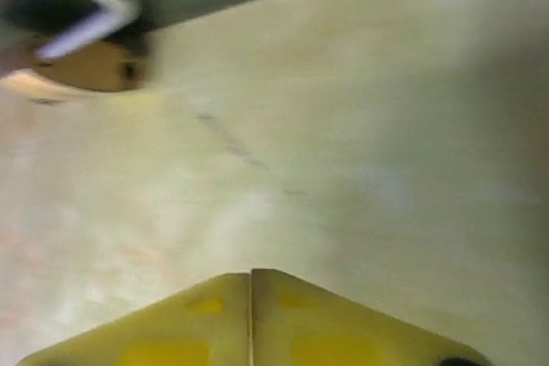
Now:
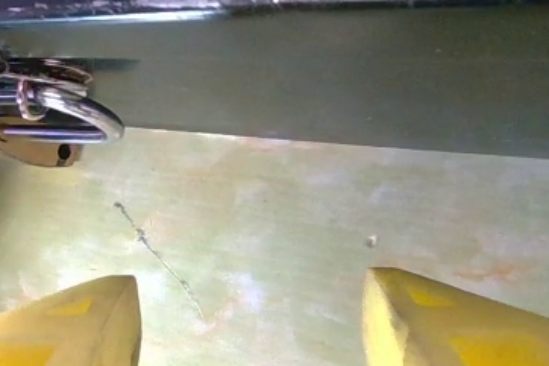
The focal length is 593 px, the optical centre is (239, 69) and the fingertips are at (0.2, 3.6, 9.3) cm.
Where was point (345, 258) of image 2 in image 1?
[508, 102]
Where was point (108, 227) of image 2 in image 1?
[198, 146]
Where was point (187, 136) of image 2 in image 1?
[261, 3]
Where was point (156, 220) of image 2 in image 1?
[249, 123]
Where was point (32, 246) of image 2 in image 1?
[126, 191]
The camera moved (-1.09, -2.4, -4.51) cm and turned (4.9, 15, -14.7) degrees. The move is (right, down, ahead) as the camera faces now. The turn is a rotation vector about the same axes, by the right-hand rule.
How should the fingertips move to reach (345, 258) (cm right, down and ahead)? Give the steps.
Same point in image 1: (508, 102)
Lens distortion: small
Without the rotation = (508, 102) rotated by (-4.9, -15, 14.7) degrees = (319, 193)
Parallax in y = 193 - 258 = -65 px
Pixels from centre = 193 - 69 = 124 px
Depth = (focal length * move down - pixels from centre * move ahead) / parallax = (593 * (-2.4) - 124 * (-4.51)) / (-65) = (-1423.2 - (-559.24)) / (-65) = -863.96 / (-65) = 13.3 cm
Right of the camera = (x - centre x) * depth / focal length = (345 - 239) * 13.3 / 593 = 2.4 cm
Down from the camera = (y - centre y) * depth / focal length = (258 - 69) * 13.3 / 593 = 4.2 cm
From the fingertips = (right, down, depth) - fingertips = (2.4, 4.2, 13.3) - (0.2, 3.6, 9.3) = (2.2, 0.6, 4.0) cm
Would the fingertips close on that exact spot? no
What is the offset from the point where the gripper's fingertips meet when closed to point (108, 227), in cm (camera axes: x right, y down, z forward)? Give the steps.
Same point in image 1: (198, 146)
Lens distortion: small
Without the rotation = (198, 146) rotated by (-4.9, -15, 14.7) degrees = (8, 169)
Parallax in x = 8 - 108 = -100 px
Pixels from centre = 8 - 239 = -231 px
Depth = (focal length * move right - pixels from centre * move ahead) / parallax = (593 * (-1.09) - (-231) * (-4.51)) / (-100) = (-646.37 - 1041.81) / (-100) = -1688.18 / (-100) = 16.9 cm
Right of the camera = (x - centre x) * depth / focal length = (108 - 239) * 16.9 / 593 = -3.7 cm
Down from the camera = (y - centre y) * depth / focal length = (227 - 69) * 16.9 / 593 = 4.5 cm
From the fingertips = (right, down, depth) - fingertips = (-3.7, 4.5, 16.9) - (0.2, 3.6, 9.3) = (-3.9, 0.9, 7.6) cm
Would the fingertips close on that exact spot? no
